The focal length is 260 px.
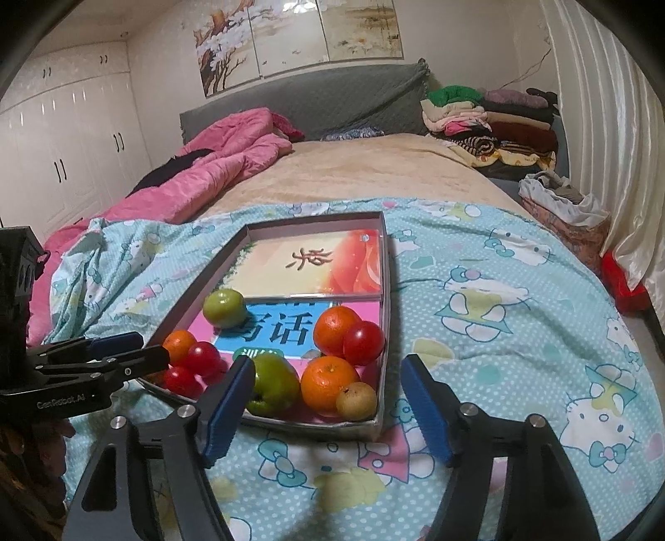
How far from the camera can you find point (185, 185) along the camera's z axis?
630 millimetres

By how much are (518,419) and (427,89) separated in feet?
6.910

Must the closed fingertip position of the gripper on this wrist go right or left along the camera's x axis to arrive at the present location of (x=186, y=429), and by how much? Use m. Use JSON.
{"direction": "left", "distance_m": 0.045}

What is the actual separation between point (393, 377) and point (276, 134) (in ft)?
5.825

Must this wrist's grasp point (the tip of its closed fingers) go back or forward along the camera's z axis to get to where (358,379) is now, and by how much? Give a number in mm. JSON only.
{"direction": "forward", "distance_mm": 28}

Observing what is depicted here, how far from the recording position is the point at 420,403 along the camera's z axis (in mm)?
85

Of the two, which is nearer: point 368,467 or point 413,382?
point 413,382

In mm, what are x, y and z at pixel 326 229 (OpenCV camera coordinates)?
(-6, -93, 372)

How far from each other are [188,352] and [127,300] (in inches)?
9.85

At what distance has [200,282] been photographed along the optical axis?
0.972ft

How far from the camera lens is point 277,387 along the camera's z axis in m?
0.143

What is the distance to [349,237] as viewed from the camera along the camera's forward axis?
0.344 m

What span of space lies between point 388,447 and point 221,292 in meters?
0.204

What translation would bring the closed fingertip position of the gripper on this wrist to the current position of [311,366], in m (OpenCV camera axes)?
(-0.013, 0.013, 0.033)

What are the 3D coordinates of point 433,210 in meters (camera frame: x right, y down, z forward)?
(0.180, -0.142, 0.404)

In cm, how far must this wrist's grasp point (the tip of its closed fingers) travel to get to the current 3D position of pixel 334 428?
4.0

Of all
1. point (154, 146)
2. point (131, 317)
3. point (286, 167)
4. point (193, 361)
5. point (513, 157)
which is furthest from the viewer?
point (154, 146)

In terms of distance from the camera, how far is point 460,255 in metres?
0.289

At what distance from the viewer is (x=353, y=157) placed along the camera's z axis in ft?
2.910

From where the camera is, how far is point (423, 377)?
9.1 centimetres

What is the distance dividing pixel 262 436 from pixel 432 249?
0.281m

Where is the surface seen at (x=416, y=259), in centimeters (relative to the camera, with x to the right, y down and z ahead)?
(10.4, -3.8, 29.3)

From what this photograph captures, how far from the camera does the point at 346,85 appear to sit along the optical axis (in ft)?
4.789

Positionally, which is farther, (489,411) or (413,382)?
(489,411)

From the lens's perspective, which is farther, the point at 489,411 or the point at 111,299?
the point at 111,299

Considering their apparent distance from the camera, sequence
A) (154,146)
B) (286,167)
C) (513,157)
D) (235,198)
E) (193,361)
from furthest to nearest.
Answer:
(154,146) > (513,157) > (286,167) > (235,198) > (193,361)

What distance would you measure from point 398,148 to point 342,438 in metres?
1.089
